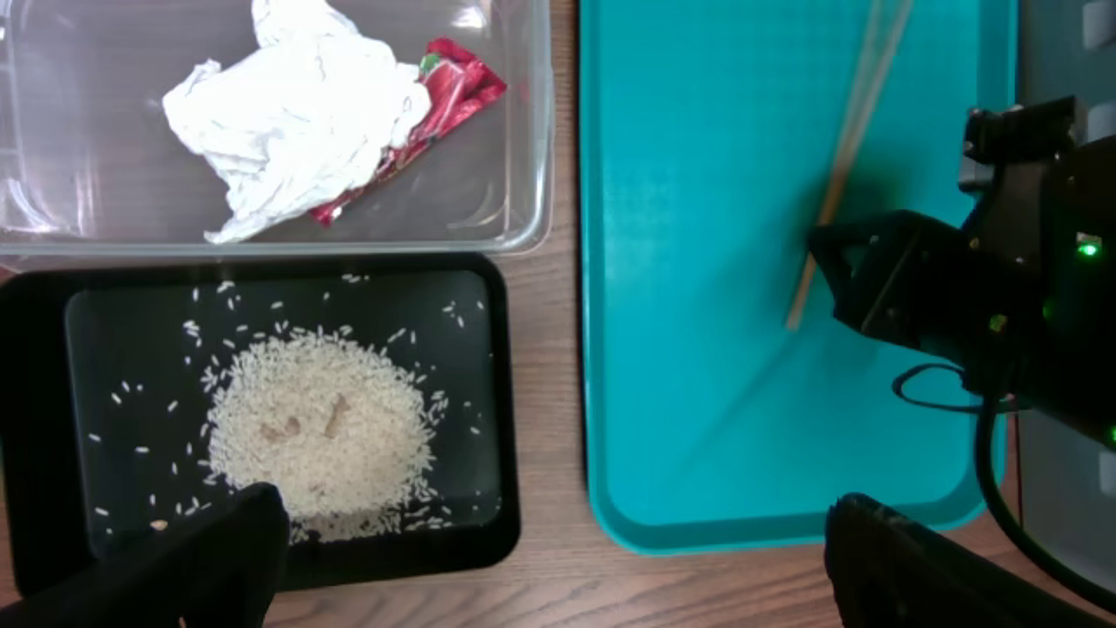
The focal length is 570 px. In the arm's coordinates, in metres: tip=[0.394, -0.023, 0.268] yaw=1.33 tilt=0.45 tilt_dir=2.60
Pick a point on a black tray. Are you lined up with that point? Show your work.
Black tray: at (91, 330)
Going straight down, the gripper lands at: (497, 355)
Offset right in the image: about -0.239 m
Offset up in the image: about 0.013 m
Image right, in the arm's axes = (cos(yaw), sin(yaw)) = (cos(1.33), sin(1.33)) = (0.238, 0.971)
Image up, in the arm's axes = (-sin(yaw), cos(yaw)) = (-0.971, 0.238)
Move = offset right * image right + offset up * image up = -0.239 * (0.238, 0.971) + 0.013 * (-0.971, 0.238) = (-0.070, -0.229) m
New position = tip + move = (0.394, -0.023) + (-0.070, -0.229) = (0.324, -0.252) m
Distance to move = sqrt((-0.070)^2 + (-0.229)^2) = 0.239 m
Lined up (within 0.02 m)? 0.239 >= 0.02, so no
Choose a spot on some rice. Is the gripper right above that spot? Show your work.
Rice: at (342, 456)
Going straight down, the gripper lands at: (497, 355)
Offset right in the image: about -0.097 m
Offset up in the image: about -0.064 m
Image right, in the arm's axes = (cos(yaw), sin(yaw)) = (cos(1.33), sin(1.33)) = (0.238, 0.971)
Image up, in the arm's axes = (-sin(yaw), cos(yaw)) = (-0.971, 0.238)
Move = offset right * image right + offset up * image up = -0.097 * (0.238, 0.971) + (-0.064) * (-0.971, 0.238) = (0.039, -0.109) m
New position = tip + move = (0.394, -0.023) + (0.039, -0.109) = (0.433, -0.132) m
Distance to move = sqrt(0.039^2 + (-0.109)^2) = 0.116 m
Lined up (within 0.02 m)? 0.116 >= 0.02, so no
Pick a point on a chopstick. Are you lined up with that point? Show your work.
Chopstick: at (858, 110)
Going straight down, the gripper lands at: (497, 355)
Offset right in the image: about 0.244 m
Offset up in the image: about 0.168 m
Image right, in the arm's axes = (cos(yaw), sin(yaw)) = (cos(1.33), sin(1.33)) = (0.238, 0.971)
Image up, in the arm's axes = (-sin(yaw), cos(yaw)) = (-0.971, 0.238)
Move = offset right * image right + offset up * image up = 0.244 * (0.238, 0.971) + 0.168 * (-0.971, 0.238) = (-0.105, 0.277) m
New position = tip + move = (0.394, -0.023) + (-0.105, 0.277) = (0.289, 0.254) m
Distance to move = sqrt((-0.105)^2 + 0.277^2) = 0.296 m
Lined up (within 0.02 m)? 0.296 >= 0.02, so no
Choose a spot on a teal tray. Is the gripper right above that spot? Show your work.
Teal tray: at (750, 424)
Going straight down, the gripper lands at: (497, 355)
Offset right in the image: about 0.174 m
Offset up in the image: about -0.049 m
Image right, in the arm's axes = (cos(yaw), sin(yaw)) = (cos(1.33), sin(1.33)) = (0.238, 0.971)
Image up, in the arm's axes = (-sin(yaw), cos(yaw)) = (-0.971, 0.238)
Move = offset right * image right + offset up * image up = 0.174 * (0.238, 0.971) + (-0.049) * (-0.971, 0.238) = (0.089, 0.157) m
New position = tip + move = (0.394, -0.023) + (0.089, 0.157) = (0.483, 0.134) m
Distance to move = sqrt(0.089^2 + 0.157^2) = 0.180 m
Lined up (within 0.02 m)? 0.180 >= 0.02, so no
